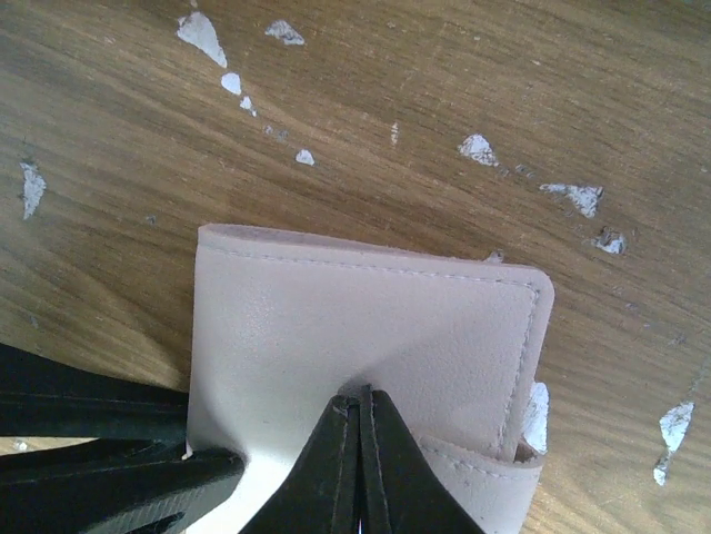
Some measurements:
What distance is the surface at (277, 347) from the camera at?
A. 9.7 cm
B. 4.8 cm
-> A
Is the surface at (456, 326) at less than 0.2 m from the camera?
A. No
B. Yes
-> B
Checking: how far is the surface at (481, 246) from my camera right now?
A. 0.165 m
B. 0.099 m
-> B
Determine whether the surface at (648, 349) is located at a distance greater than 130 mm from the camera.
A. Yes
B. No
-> B
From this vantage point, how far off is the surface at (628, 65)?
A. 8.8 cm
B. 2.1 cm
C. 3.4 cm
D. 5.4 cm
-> A
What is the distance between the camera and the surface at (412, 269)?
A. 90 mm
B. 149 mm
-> A
